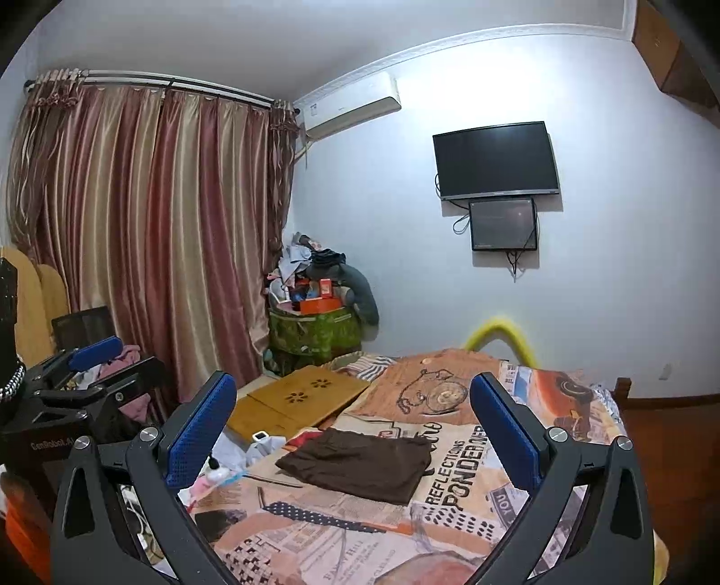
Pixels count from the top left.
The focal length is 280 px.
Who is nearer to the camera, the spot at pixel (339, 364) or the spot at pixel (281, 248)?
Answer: the spot at pixel (339, 364)
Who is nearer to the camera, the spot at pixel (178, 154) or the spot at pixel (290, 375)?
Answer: the spot at pixel (290, 375)
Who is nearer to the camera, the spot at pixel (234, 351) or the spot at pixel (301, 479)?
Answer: the spot at pixel (301, 479)
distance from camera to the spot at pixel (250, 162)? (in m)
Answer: 1.9m
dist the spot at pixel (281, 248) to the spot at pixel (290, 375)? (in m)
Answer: 1.4m
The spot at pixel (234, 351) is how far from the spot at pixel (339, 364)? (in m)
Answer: 0.8m
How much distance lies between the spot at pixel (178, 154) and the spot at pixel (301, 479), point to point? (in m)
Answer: 2.0m
